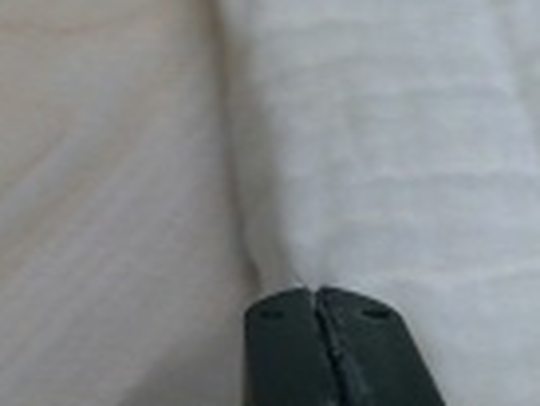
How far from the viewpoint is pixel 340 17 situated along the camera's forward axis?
0.145 meters

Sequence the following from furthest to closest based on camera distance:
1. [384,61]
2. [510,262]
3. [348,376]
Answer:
1. [384,61]
2. [510,262]
3. [348,376]

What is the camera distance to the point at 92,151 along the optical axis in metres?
0.135

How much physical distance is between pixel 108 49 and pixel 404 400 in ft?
0.289

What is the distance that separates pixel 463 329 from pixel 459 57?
53mm

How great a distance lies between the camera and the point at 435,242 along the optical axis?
114mm

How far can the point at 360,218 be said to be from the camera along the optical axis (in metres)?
0.115

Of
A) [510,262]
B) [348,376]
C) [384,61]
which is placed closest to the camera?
[348,376]

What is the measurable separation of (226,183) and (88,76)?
0.030m

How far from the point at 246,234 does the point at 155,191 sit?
0.016 meters

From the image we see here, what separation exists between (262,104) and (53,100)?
0.034 meters

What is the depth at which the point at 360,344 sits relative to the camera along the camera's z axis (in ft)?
0.290

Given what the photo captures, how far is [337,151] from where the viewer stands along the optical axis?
5.23 inches

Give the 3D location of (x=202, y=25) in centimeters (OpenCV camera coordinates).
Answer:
(-1.2, -3.0, 14.9)

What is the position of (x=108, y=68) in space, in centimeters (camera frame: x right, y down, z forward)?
(-2.7, -2.2, 14.3)

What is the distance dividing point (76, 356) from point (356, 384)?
0.051m

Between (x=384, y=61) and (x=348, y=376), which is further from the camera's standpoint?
(x=384, y=61)

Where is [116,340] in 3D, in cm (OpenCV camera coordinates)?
(-2.2, 2.0, 12.0)

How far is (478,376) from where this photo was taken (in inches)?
4.03

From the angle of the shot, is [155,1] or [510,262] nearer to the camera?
[510,262]

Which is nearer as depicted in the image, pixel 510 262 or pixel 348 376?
pixel 348 376

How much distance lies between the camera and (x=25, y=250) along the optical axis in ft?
0.414

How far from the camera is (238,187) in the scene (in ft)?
0.441
